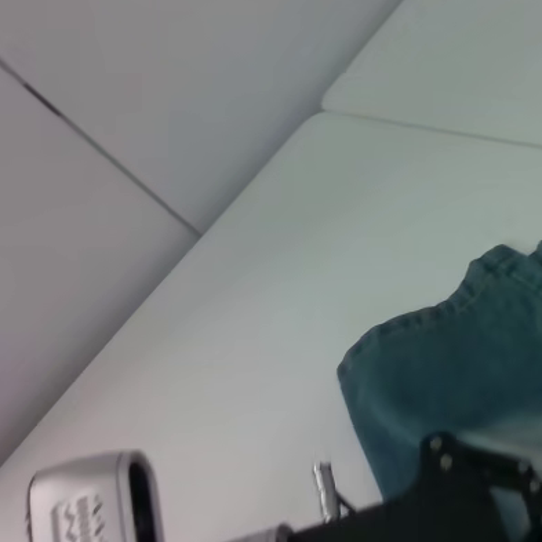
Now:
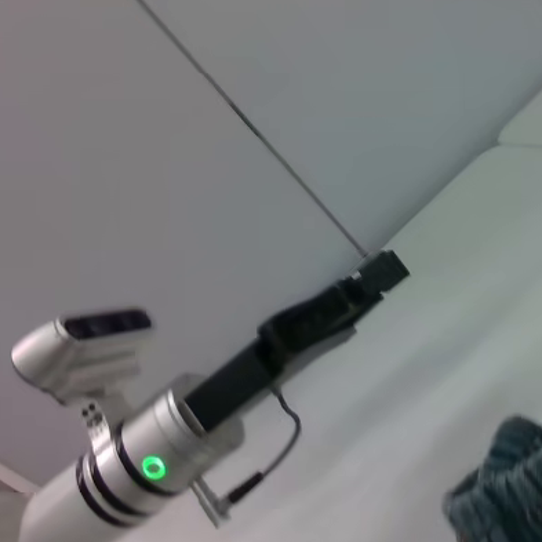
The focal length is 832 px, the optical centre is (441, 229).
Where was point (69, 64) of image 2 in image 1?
out of view
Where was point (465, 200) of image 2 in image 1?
[294, 174]
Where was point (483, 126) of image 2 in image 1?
[305, 89]
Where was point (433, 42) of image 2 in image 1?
[246, 7]
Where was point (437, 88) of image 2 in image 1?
[255, 55]
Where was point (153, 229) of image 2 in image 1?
out of view
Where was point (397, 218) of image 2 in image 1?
[225, 191]
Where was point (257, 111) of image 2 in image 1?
[59, 96]
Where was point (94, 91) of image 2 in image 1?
out of view
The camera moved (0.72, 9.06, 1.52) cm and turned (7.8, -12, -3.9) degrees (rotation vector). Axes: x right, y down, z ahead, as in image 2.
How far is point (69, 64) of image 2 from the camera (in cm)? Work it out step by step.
Same point in image 1: out of view, so can't triangulate
Estimated depth ≈ 77.1 cm
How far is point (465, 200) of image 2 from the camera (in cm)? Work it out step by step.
Same point in image 1: (294, 174)
Lens distortion: small
With the camera's turn undone = (294, 174) rotated by (-7.8, 12, 3.9) degrees = (470, 284)
Disparity in y = 284 − 200 = 84 px
Pixels from centre = 284 − 229 = 55 px
Depth = (focal length × move down − pixels from centre × move ahead) ÷ disparity = (832 × 9.06 − 55 × 1.52) ÷ 84 = (7537.92 − 83.6) ÷ 84 = 7454.32 ÷ 84 = 88.7 cm
